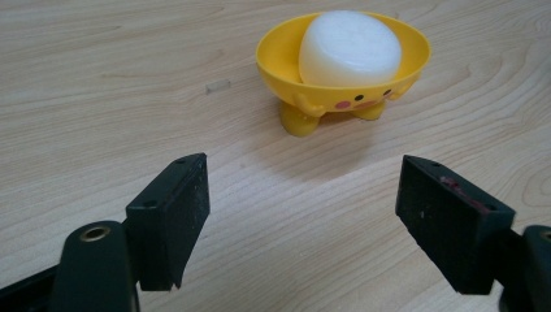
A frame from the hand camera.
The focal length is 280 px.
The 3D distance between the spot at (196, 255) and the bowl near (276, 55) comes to 13.8 cm.
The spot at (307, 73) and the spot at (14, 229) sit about 19.3 cm from each other.
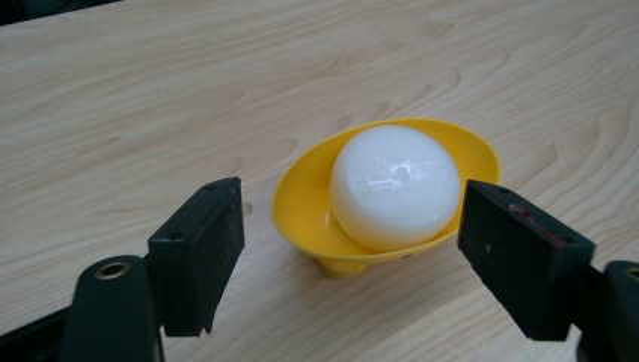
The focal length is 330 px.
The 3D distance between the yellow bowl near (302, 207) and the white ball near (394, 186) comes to 5.1 cm.
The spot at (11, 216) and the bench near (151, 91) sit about 12.8 cm from each other.
